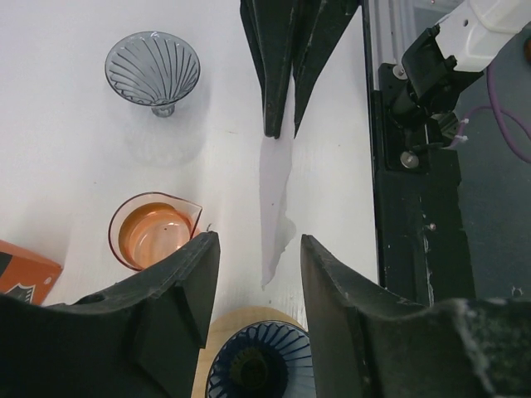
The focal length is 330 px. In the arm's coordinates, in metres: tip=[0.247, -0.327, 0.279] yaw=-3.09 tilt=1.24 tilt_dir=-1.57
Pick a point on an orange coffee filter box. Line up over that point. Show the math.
Orange coffee filter box: pixel (28, 275)
Going straight down, the gripper lands at: (234, 287)
Gap right in the image ≈ -0.207 m
Gap up in the image ≈ 0.002 m
Image right, in the arm's axes = (cos(yaw), sin(yaw)) = (cos(-3.09), sin(-3.09)) = (-0.999, -0.052)
Image up, in the arm's axes = (-sin(yaw), cos(yaw)) = (0.052, -0.999)
Move = gap right * image right + gap up * image up = -0.207 * (-0.999, -0.052) + 0.002 * (0.052, -0.999) = (0.207, 0.009) m
Target = tip + move = (0.247, -0.327) + (0.207, 0.009) = (0.454, -0.318) m
Distance to move = sqrt(0.207^2 + 0.009^2) = 0.207 m
Lined up already (within 0.02 m)? 0.207 >= 0.02, so no
